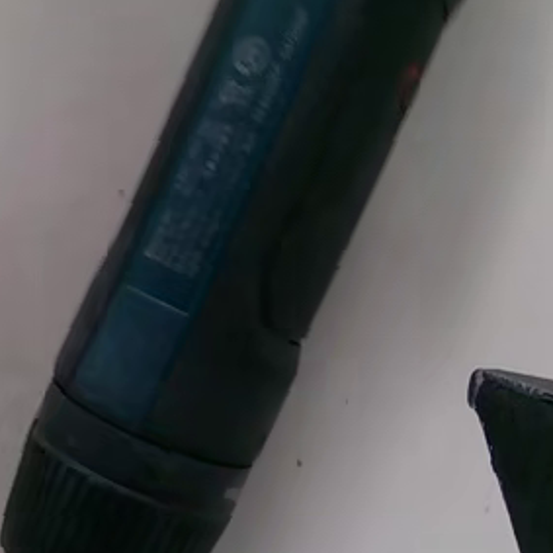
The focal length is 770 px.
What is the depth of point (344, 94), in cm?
10.8
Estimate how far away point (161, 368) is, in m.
0.110
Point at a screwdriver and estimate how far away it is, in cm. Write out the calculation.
Location: (176, 360)
Edges: (92, 282), (293, 374)
Span in pixels = √((293 − 92)² + (374 − 282)²) = 221 px
Real span ≈ 3.4 cm
Distance = focal length × real span / span in pixels = 770 × 3.4 / 221 = 11.8 cm
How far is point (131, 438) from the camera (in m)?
0.112
